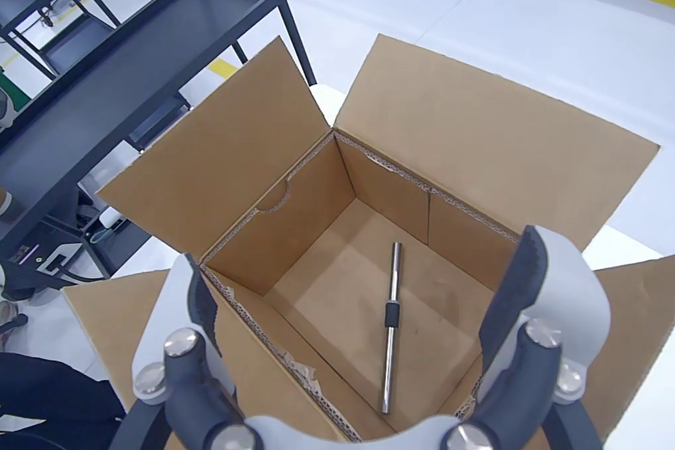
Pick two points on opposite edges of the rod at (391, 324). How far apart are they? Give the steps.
Physical size ≈ 21.3 cm
Opposite edges: (386, 414), (396, 242)
Size in the image = √((396 − 386)² + (414 − 242)²) = 172 px
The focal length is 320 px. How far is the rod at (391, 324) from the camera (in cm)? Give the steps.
Distance = focal length × physical size / size in the image = 320 × 21.3 / 172 = 39.6 cm
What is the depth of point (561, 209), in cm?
27.3
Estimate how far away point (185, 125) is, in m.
0.295
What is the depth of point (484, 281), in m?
0.427
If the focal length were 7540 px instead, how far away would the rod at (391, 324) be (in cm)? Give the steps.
Distance = focal length × physical size / size in the image = 7540 × 21.3 / 172 = 933.7 cm
